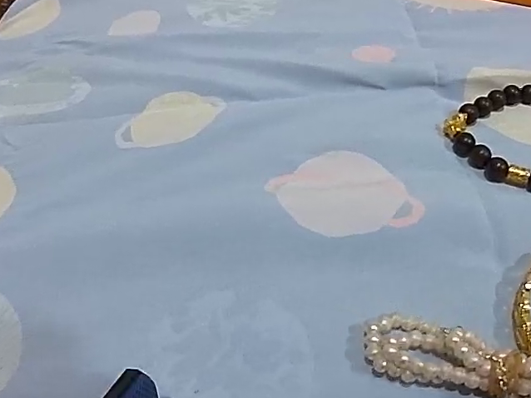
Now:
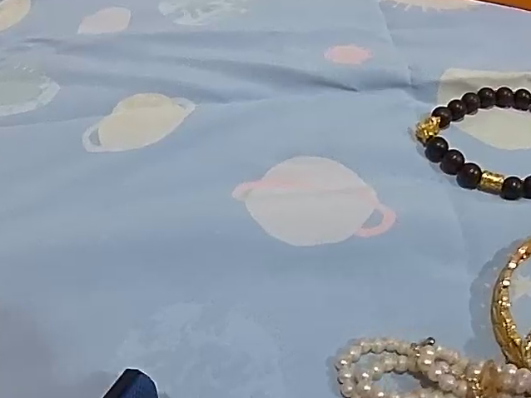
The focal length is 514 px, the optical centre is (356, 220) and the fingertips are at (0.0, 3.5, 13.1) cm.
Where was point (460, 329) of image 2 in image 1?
[486, 319]
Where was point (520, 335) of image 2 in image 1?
out of view
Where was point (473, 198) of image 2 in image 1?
[500, 191]
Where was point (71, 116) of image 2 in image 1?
[103, 115]
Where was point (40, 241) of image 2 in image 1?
[72, 234]
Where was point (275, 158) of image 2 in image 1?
[306, 153]
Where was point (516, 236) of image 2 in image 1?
out of view
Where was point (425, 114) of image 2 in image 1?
[452, 111]
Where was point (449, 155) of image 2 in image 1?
[477, 150]
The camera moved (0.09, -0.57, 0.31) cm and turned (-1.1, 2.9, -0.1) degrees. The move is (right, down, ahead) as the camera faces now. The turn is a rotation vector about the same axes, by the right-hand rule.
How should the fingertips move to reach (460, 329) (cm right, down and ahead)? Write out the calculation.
Same point in image 1: (486, 319)
Lens distortion: small
Corrected for the turn = (486, 319) rotated by (1.1, -2.9, 0.1) degrees = (458, 308)
Shift in y = 308 - 329 = -21 px
Pixels from centre = 308 - 220 = 88 px
Depth = (focal length × move down - pixels from centre × move ahead) / shift = (514 × (-0.57) - 88 × 0.31) / (-21) = (-292.98 - 27.28) / (-21) = -320.26 / (-21) = 15.3 cm
Right of the camera = (x - centre x) × depth / focal length = (460 - 356) × 15.3 / 514 = 3.1 cm
Down from the camera = (y - centre y) × depth / focal length = (329 - 220) × 15.3 / 514 = 3.2 cm
Offset = (right, down, depth) - fingertips = (3.1, 3.2, 15.3) - (0.0, 3.5, 13.1) = (3.1, -0.3, 2.2) cm
Is that point where the fingertips would close? no
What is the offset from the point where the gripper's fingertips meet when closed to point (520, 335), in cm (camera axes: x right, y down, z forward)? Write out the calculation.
Same point in image 1: out of view, so can't triangulate
Depth ≈ 14.2 cm
Right of the camera ≈ 4.8 cm
Down from the camera ≈ 3.4 cm
Offset = (right, down, depth) - fingertips = (4.8, 3.4, 14.2) - (0.0, 3.5, 13.1) = (4.8, -0.1, 1.1) cm
Is that point where the fingertips would close? maybe
